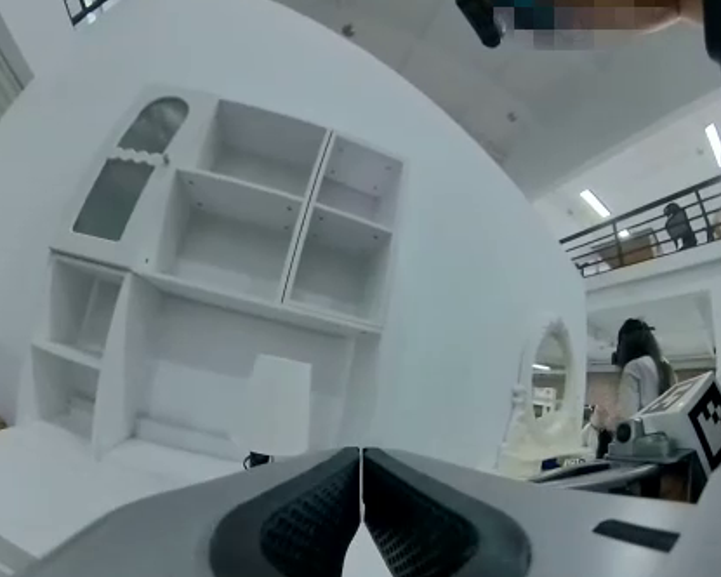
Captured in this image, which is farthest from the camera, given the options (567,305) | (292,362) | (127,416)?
(567,305)

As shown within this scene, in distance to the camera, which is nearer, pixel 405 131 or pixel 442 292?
pixel 442 292

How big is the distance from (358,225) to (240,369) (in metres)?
0.591

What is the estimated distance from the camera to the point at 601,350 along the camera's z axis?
364.5 cm

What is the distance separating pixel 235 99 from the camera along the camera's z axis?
2.410ft

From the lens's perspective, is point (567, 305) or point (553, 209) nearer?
point (567, 305)

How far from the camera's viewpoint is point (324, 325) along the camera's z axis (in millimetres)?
743

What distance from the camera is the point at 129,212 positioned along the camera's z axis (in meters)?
0.547

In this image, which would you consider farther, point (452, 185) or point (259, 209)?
point (452, 185)

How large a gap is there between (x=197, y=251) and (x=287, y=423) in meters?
0.695

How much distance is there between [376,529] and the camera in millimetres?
81

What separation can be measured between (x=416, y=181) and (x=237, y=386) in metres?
1.122

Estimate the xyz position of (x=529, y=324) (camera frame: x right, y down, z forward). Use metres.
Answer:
(0.899, 0.172, 1.251)

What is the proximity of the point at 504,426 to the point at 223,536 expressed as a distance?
137.1cm

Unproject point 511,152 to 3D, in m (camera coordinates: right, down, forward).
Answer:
(3.063, -2.862, 4.736)

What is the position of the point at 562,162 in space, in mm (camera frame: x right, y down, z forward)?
(3847, -2531, 4171)

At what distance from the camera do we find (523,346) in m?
1.198

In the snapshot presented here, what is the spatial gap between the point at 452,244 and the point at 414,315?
1.339 ft

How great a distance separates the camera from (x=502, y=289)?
4.016 ft

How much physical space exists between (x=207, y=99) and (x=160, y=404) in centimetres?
99.0

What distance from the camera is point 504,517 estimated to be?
1.84 inches

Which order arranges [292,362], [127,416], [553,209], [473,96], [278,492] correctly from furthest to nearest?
[553,209], [473,96], [127,416], [292,362], [278,492]

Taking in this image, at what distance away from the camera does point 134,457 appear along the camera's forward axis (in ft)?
1.553
